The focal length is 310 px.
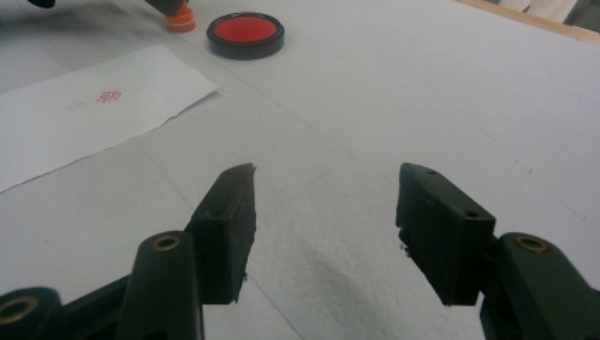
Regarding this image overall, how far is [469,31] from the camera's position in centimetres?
31.0

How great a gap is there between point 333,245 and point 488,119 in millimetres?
154

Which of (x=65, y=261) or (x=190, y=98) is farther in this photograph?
(x=190, y=98)

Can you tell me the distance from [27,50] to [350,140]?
28.3 cm

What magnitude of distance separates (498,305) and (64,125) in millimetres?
243

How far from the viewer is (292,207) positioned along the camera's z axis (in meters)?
0.16

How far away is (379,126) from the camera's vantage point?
0.677 feet

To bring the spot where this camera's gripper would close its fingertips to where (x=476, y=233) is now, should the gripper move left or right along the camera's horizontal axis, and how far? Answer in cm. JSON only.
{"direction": "right", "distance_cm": 3.0}

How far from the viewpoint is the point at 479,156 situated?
0.19m

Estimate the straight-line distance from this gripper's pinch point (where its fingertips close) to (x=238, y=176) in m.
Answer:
0.04

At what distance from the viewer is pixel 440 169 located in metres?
0.18

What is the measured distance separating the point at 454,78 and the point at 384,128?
0.10 m

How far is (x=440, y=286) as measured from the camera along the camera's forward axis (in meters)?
0.08

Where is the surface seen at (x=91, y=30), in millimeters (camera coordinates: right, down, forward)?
(-196, -131, 288)

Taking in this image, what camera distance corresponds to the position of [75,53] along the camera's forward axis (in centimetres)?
25.9

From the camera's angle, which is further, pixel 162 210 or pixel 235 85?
pixel 235 85

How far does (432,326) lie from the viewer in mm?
123

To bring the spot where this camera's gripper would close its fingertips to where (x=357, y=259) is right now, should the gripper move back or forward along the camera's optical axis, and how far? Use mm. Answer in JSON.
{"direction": "forward", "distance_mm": 29}

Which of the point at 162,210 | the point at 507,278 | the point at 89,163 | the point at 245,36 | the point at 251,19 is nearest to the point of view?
the point at 507,278

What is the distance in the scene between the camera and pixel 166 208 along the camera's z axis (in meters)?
0.16

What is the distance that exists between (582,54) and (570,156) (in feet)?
0.53

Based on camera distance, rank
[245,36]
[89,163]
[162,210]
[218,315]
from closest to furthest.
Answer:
[218,315] → [162,210] → [89,163] → [245,36]

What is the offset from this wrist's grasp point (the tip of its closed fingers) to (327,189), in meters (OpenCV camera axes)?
(0.007, 0.004, 0.057)

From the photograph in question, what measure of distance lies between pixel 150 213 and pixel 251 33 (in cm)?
18.3

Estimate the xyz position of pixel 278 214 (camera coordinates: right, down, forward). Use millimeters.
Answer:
(-11, 23, 157)

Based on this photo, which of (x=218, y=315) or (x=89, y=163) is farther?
(x=89, y=163)

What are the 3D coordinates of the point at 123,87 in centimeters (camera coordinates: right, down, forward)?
(-13.1, -6.1, 22.8)
